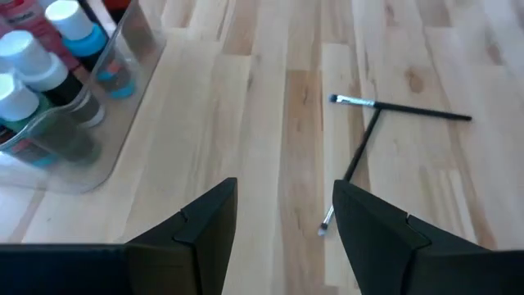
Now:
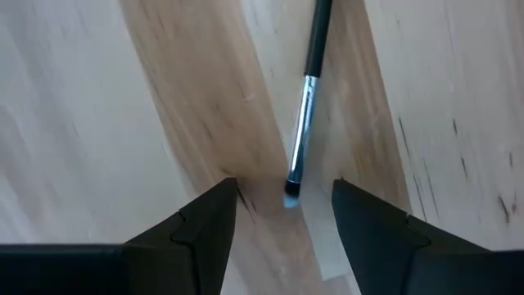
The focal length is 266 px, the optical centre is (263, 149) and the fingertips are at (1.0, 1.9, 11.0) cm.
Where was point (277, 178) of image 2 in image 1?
[318, 221]
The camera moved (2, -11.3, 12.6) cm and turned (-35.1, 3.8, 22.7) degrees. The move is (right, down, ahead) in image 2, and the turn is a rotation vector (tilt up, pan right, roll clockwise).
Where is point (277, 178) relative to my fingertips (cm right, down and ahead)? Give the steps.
Match in image 1: (318, 221)
Lens distortion: small
Without the rotation = (318, 221) rotated by (35.1, -3.8, -22.7) degrees = (293, 32)
Disparity in y = 32 - 178 = -146 px
Pixels from centre = 32 - 149 = -117 px
Depth = (focal length · move down - pixels from centre · move ahead) / disparity = (266 · (-11.3) - (-117) · 12.6) / (-146) = (-3005.8 - (-1474.2)) / (-146) = -1531.6 / (-146) = 10.5 cm
Right of the camera = (x - centre x) · depth / focal length = (277 - 263) · 10.5 / 266 = 0.6 cm
Down from the camera = (y - centre y) · depth / focal length = (178 - 149) · 10.5 / 266 = 1.1 cm
Offset = (right, down, depth) - fingertips = (0.6, 1.1, 10.5) - (1.0, 1.9, 11.0) = (-0.4, -0.8, -0.5) cm
Between the fingers? yes
